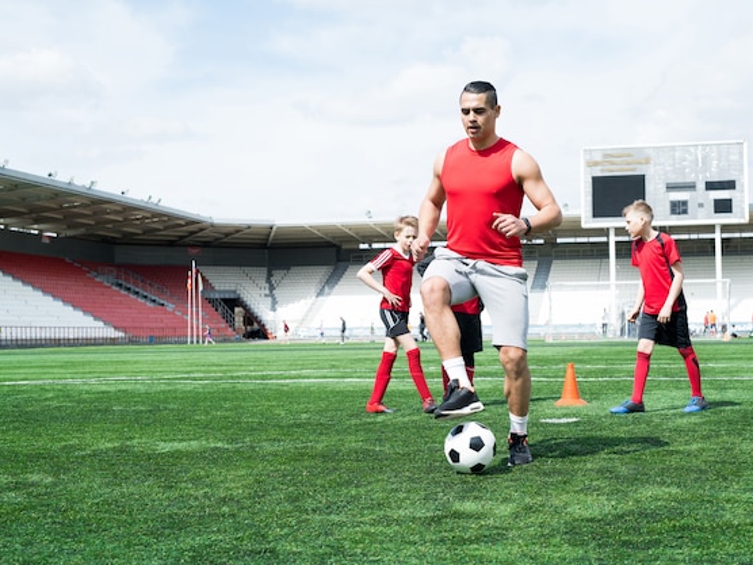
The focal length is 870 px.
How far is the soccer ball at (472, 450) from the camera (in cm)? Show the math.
Endpoints: (443, 447), (496, 447)
Actual span ≈ 26.9 cm
Span in pixels = 496 - 443 = 53 px
Depth = focal length * actual span / span in pixels = 870 * 26.9 / 53 = 441.6 cm
